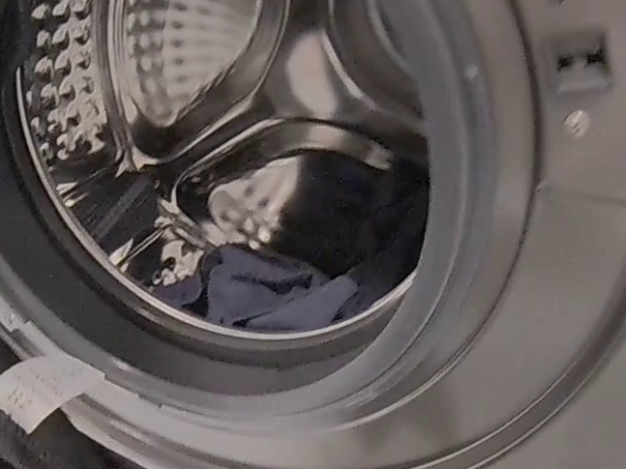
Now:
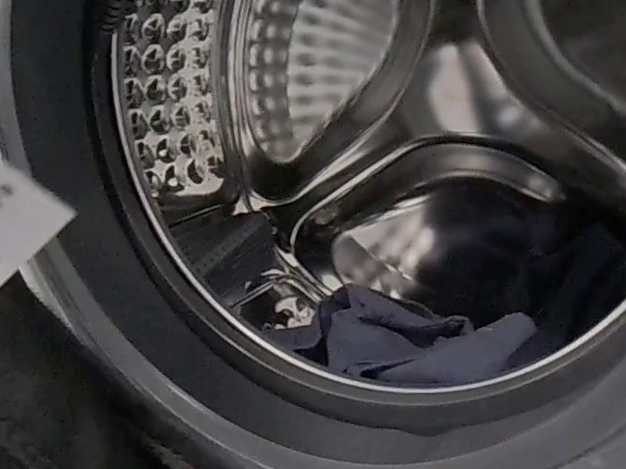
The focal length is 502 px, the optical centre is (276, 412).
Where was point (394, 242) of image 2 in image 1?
[261, 190]
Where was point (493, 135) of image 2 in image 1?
[343, 113]
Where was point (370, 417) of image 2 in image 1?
[241, 357]
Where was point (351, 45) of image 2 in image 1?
[218, 27]
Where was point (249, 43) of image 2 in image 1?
[126, 33]
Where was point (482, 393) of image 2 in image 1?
[318, 339]
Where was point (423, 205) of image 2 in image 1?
[284, 166]
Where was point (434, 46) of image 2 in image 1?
[293, 33]
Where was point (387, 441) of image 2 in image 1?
[254, 376]
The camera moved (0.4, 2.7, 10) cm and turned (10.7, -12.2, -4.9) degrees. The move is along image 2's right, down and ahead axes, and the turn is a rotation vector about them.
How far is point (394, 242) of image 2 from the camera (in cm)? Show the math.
Same point in image 1: (261, 190)
Lens distortion: too large to triangulate
Depth by eye ≈ 46.0 cm
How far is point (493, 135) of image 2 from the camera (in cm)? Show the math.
Same point in image 1: (343, 113)
Lens distortion: too large to triangulate
Depth by eye ≈ 33.7 cm
